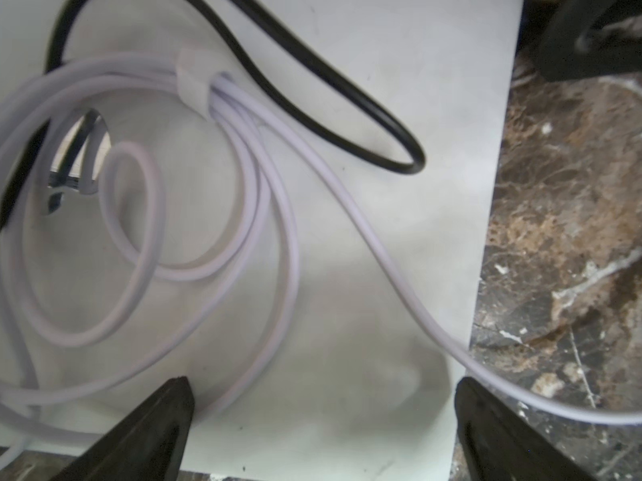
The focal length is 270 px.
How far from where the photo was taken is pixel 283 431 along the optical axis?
10.4 cm

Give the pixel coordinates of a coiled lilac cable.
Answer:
(236, 112)

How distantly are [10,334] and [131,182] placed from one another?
0.07 meters

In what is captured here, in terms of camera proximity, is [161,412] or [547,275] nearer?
[161,412]

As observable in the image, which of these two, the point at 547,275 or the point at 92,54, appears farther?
the point at 547,275

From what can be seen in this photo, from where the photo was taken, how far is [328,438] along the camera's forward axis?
0.10m

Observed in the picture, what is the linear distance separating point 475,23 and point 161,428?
162mm

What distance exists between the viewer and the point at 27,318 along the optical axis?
95 millimetres

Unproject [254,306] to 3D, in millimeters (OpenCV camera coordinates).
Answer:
(-24, 23, 99)

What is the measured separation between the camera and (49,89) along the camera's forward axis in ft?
0.29

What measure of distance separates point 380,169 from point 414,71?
0.04 m

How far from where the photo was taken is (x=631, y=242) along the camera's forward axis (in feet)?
0.38

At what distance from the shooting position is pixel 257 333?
100 mm

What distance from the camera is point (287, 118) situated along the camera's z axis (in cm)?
9.5

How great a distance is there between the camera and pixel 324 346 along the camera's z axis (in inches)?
3.98

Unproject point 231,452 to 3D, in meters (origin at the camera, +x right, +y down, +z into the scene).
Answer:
(-0.034, 0.077, 0.104)

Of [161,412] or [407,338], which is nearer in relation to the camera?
[161,412]

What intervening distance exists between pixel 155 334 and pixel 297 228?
6.3 centimetres
